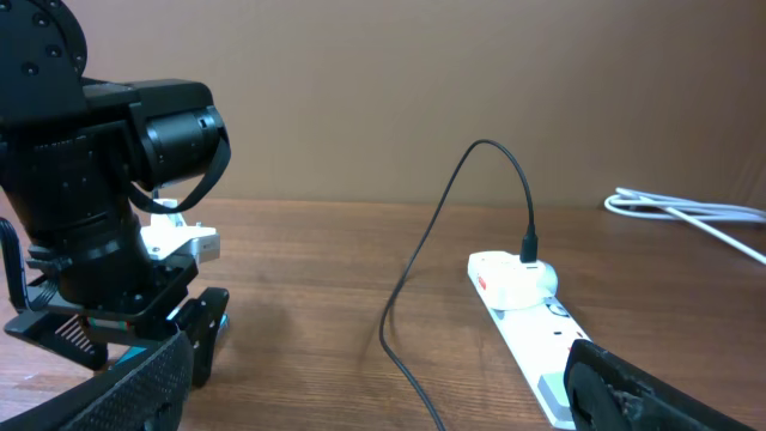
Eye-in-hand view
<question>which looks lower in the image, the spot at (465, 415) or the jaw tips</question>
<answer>The spot at (465, 415)</answer>
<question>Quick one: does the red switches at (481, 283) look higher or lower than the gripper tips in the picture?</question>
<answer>Higher</answer>
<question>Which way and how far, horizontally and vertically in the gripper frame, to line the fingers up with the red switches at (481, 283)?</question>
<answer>10.0 cm to the right and 15.1 cm down</answer>
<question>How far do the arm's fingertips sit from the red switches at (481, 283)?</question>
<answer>Around 31.1 cm</answer>
